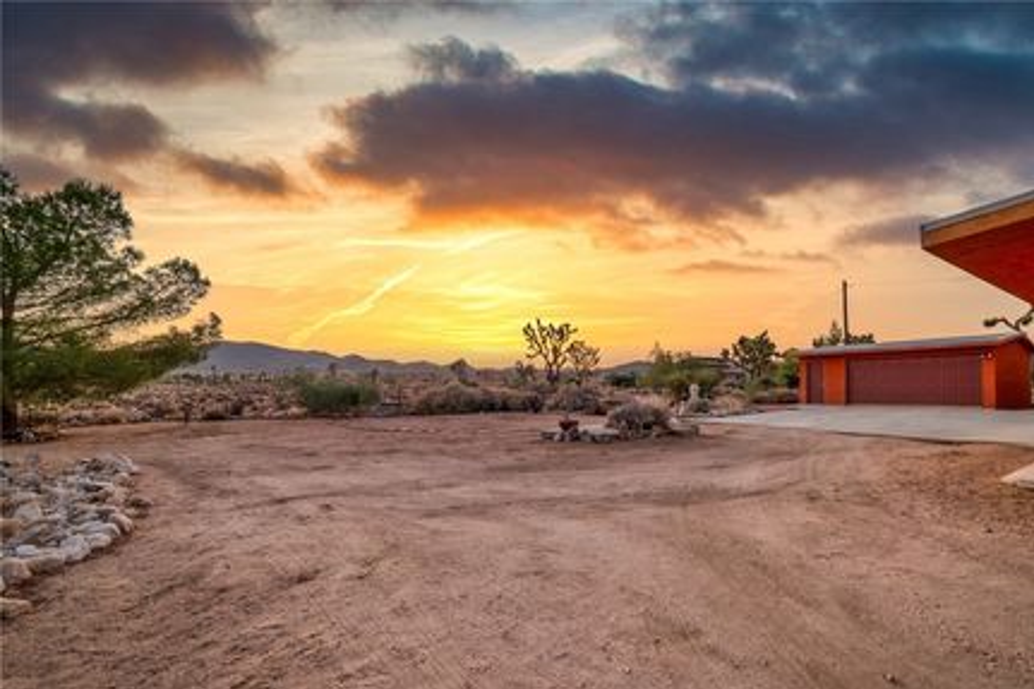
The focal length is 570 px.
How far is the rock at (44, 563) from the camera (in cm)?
498.0
